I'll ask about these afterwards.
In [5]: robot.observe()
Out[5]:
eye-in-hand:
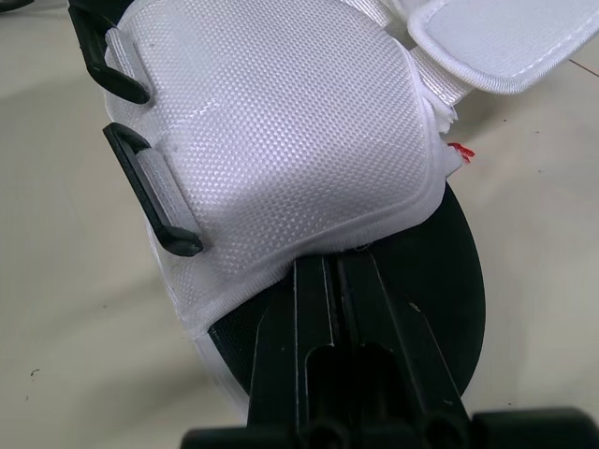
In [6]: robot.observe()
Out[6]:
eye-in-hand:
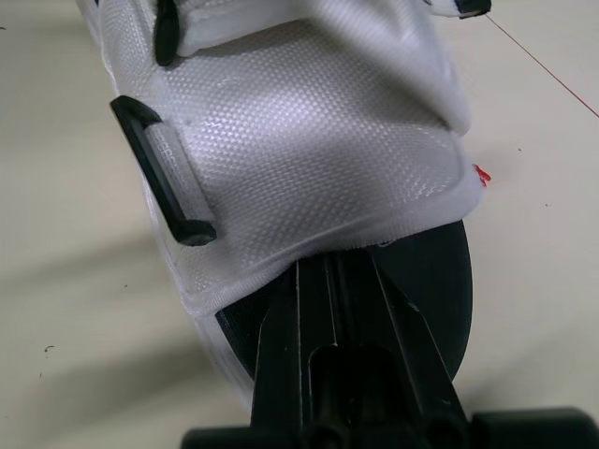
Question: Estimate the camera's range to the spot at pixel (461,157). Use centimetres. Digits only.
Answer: 9.1

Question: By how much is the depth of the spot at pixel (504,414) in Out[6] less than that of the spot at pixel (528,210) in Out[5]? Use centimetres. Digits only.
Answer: 10.4

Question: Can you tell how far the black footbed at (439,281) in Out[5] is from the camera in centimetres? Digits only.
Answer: 10.2

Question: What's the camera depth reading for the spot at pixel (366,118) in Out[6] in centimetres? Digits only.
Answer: 8.4

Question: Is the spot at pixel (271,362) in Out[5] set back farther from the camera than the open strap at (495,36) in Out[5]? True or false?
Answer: false

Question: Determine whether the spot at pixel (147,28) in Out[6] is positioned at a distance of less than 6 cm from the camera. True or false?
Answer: false

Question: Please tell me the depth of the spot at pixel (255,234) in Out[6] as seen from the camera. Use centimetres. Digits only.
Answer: 8.1

